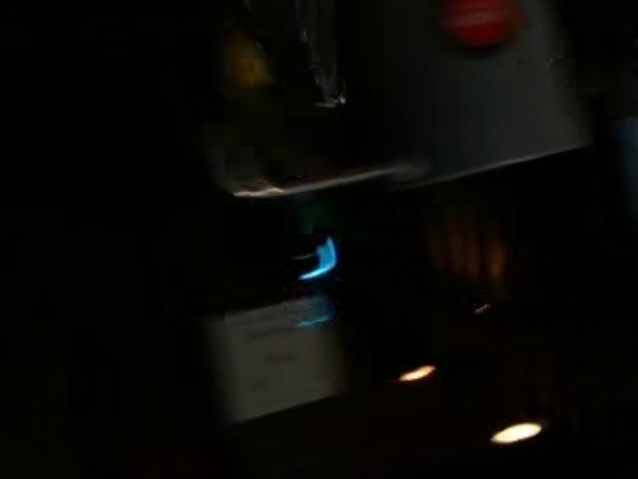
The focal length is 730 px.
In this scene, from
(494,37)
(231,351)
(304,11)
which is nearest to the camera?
(304,11)

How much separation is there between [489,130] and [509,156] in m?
0.017

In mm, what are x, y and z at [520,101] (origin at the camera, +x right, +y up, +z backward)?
(109, 75, -377)

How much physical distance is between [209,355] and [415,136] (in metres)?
0.262

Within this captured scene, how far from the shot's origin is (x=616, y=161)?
21.19 inches

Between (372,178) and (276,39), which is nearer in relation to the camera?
(276,39)

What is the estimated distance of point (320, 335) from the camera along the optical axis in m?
0.575

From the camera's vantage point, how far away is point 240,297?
56.4 centimetres

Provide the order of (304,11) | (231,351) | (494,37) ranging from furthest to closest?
(231,351)
(494,37)
(304,11)

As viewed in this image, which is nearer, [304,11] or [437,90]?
[304,11]

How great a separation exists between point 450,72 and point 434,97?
16 millimetres

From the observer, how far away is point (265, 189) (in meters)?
0.347

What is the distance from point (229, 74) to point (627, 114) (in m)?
0.294

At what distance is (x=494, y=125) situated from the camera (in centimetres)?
37.6

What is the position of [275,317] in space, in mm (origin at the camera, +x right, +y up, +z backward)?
(-32, -59, -568)

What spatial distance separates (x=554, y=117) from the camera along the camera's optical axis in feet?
1.259

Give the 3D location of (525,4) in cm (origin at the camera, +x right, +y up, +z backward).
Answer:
(11.3, 12.9, -37.8)

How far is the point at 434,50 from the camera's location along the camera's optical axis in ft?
1.236

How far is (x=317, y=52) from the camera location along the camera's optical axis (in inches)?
3.34

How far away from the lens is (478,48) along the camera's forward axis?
373 mm

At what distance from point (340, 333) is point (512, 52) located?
0.922ft

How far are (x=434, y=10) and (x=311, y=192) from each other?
119mm

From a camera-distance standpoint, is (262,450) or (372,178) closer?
(372,178)
